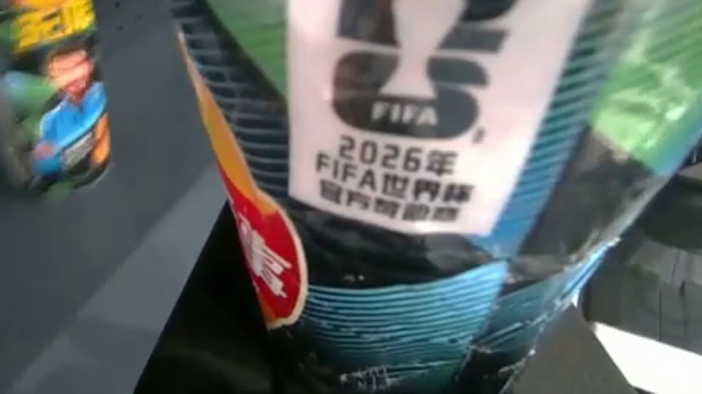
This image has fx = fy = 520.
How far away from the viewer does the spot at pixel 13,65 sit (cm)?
About 25.7 centimetres.
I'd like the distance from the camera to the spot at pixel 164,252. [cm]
About 33.0 centimetres.
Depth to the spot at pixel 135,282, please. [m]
About 0.311 metres.
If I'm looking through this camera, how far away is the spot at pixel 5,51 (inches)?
About 9.9 inches.
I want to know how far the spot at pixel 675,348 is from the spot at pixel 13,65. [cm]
About 50.9 centimetres.
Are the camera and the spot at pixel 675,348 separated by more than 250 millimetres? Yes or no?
Yes.
